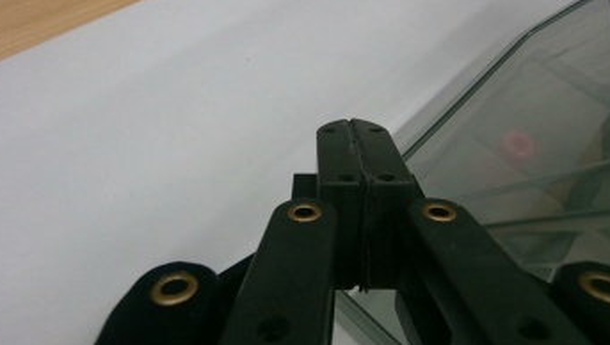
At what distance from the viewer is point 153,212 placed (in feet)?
0.626

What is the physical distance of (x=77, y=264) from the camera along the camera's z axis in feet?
0.572

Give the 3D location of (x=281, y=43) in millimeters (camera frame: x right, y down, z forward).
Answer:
(-15, -88, 264)

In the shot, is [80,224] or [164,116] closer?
[80,224]

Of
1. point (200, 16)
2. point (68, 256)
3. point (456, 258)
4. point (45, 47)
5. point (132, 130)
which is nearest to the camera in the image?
point (456, 258)

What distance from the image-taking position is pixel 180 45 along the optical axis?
25.3 centimetres

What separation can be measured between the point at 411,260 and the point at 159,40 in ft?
0.771

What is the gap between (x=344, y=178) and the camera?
0.089 metres

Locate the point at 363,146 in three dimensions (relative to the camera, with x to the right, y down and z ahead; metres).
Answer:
(0.016, -0.007, 0.103)

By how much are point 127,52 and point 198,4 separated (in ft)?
0.213

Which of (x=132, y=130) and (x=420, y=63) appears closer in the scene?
(x=132, y=130)

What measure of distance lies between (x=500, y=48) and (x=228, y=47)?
8.03 inches

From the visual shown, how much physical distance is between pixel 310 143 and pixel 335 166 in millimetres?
130

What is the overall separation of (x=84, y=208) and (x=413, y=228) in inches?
6.69

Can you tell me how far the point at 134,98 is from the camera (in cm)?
22.6

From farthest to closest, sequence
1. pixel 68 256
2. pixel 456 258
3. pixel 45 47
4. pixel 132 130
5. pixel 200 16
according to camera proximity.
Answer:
pixel 200 16, pixel 45 47, pixel 132 130, pixel 68 256, pixel 456 258

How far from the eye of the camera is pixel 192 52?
0.821 feet

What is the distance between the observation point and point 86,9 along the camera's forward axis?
0.289 metres

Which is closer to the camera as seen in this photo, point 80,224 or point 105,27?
point 80,224

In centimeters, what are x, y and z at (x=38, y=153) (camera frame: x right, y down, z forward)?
(-13.6, -1.0, 20.1)

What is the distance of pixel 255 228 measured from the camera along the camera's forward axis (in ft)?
0.629

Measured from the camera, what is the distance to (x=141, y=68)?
238 mm

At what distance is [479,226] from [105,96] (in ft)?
0.714
